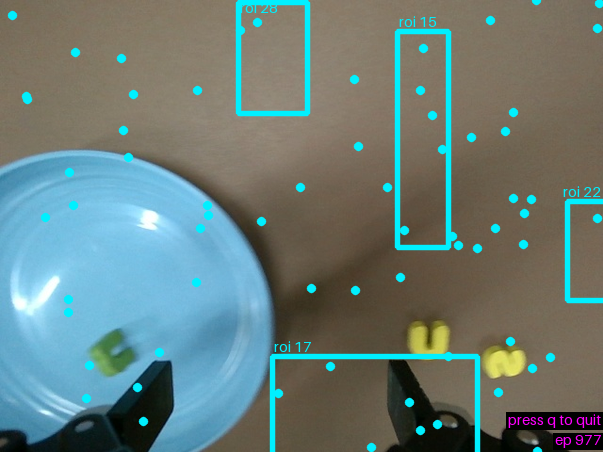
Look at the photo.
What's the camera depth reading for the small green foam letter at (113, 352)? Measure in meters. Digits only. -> 0.225
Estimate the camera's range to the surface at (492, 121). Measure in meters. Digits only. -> 0.221
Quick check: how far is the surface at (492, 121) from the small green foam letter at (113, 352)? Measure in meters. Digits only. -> 0.274
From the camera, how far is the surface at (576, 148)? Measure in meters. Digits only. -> 0.226
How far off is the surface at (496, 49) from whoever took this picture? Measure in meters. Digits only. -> 0.214
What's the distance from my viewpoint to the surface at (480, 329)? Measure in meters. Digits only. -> 0.245
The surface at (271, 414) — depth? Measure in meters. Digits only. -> 0.251
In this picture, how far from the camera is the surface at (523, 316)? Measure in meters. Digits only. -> 0.245
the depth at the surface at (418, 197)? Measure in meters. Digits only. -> 0.228
